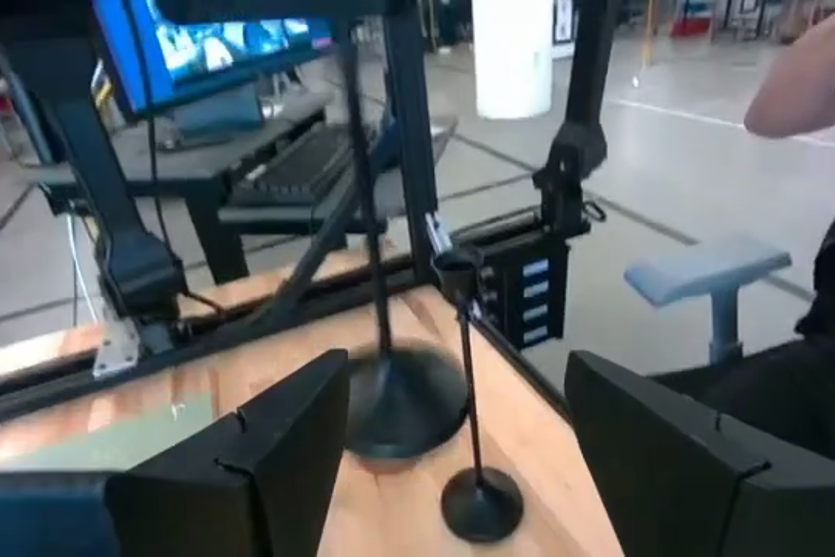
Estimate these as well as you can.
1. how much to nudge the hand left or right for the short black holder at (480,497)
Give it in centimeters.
Roughly 4.4 cm right.
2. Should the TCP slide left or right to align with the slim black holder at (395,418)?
I'd say left.
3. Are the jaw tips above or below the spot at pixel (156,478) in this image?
In the image, the jaw tips are above the spot at pixel (156,478).
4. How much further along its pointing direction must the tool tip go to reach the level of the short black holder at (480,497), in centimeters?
Still 23.6 cm.
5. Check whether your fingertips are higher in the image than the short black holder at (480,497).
Yes.
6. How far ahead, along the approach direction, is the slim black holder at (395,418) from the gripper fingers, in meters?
0.291 m ahead.
